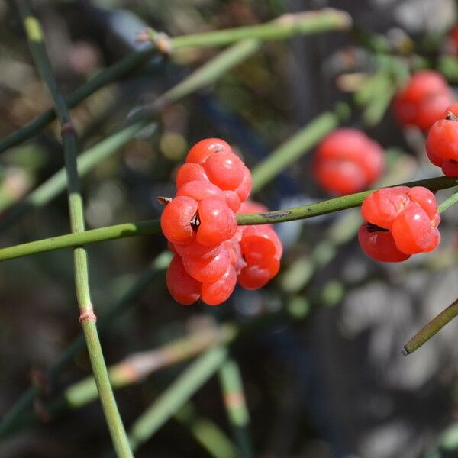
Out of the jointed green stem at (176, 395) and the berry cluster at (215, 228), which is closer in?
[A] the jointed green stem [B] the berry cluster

[B] the berry cluster

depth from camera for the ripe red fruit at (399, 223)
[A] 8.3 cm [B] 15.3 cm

[A] 8.3 cm

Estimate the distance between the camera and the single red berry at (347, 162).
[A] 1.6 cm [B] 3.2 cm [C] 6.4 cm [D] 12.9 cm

[D] 12.9 cm

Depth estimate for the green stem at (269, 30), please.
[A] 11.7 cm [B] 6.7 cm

[A] 11.7 cm

